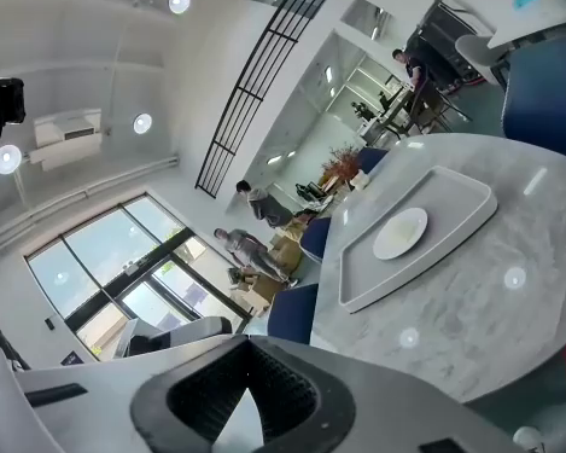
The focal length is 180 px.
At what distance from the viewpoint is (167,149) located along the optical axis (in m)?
4.45

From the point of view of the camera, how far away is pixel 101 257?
2.45 m

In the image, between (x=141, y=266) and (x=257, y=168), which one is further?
(x=257, y=168)

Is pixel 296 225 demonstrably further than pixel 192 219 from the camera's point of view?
No

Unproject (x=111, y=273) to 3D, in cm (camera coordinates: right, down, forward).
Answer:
(-316.5, 82.6, 241.6)

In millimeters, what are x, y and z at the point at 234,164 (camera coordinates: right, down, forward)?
(-1183, -1586, 4453)

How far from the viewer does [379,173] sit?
0.89 m

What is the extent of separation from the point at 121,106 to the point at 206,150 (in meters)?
2.31

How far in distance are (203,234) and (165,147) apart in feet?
9.63

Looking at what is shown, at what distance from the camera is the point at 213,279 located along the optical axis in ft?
11.91

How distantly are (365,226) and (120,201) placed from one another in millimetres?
4923

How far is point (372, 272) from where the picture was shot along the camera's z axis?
0.41m

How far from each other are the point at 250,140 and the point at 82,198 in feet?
13.16

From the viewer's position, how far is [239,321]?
3.40 meters

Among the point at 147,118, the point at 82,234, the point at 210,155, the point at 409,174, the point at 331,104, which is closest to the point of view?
the point at 409,174

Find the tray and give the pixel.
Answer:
[462,216]

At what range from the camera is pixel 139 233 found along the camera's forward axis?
3.27 m

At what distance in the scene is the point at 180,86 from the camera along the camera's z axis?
3.51 m

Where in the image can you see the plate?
(400,233)
